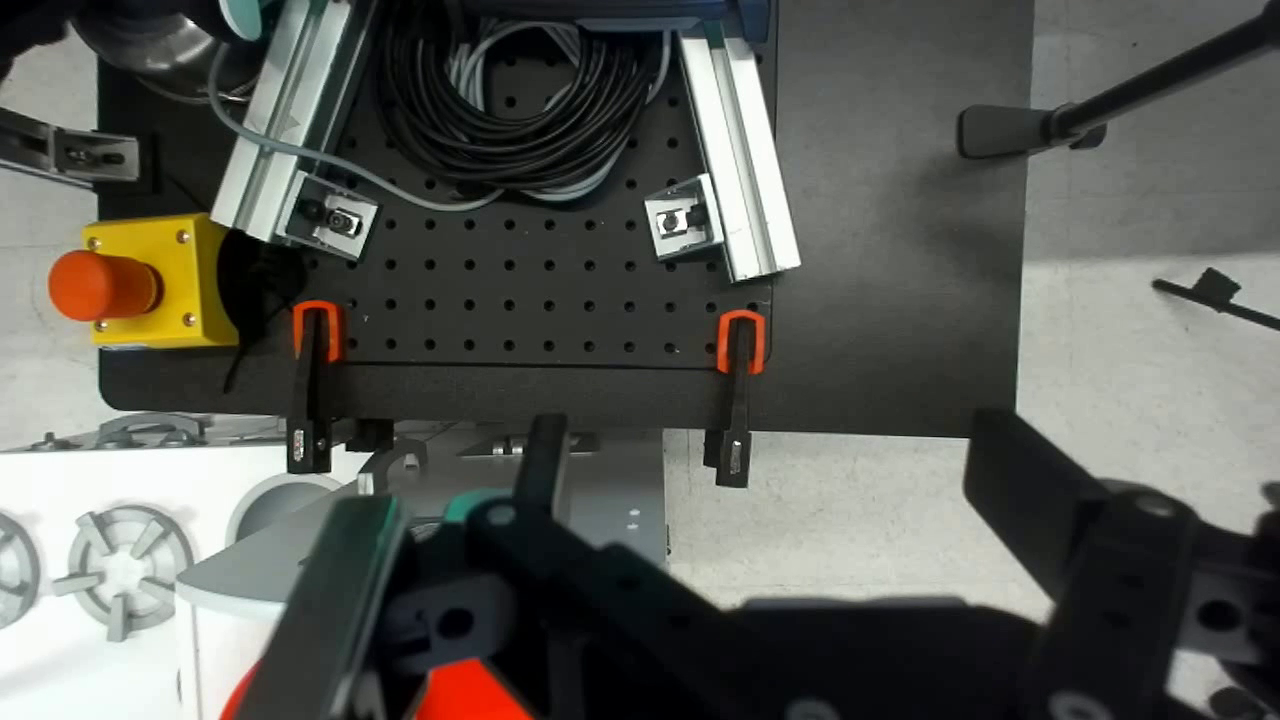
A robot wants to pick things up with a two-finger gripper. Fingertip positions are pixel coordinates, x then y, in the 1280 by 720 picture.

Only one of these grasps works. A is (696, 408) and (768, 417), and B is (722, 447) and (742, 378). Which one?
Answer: A

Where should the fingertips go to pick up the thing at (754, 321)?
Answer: [[706, 395], [760, 395]]

